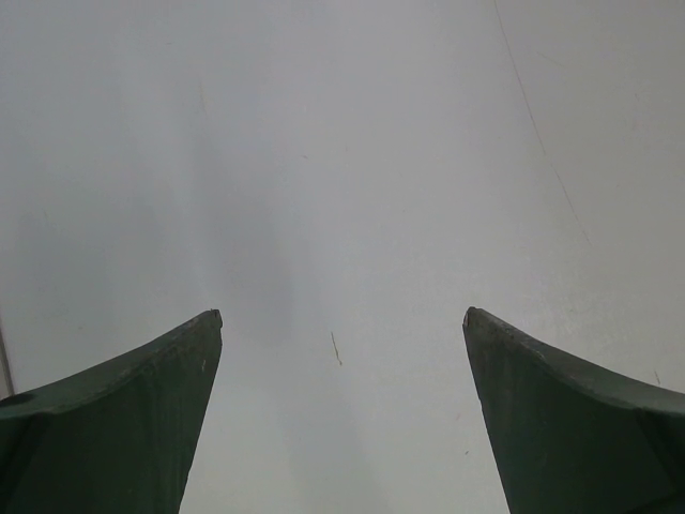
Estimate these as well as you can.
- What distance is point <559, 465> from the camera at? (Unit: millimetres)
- Estimated at 84 mm.
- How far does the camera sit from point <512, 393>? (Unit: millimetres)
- About 107 mm.
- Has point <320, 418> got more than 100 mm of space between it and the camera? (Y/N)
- Y.
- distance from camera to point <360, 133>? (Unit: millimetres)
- Depth: 309 mm.
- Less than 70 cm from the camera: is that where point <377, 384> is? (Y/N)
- Y.
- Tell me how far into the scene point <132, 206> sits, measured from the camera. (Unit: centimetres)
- 31.0 cm from the camera.
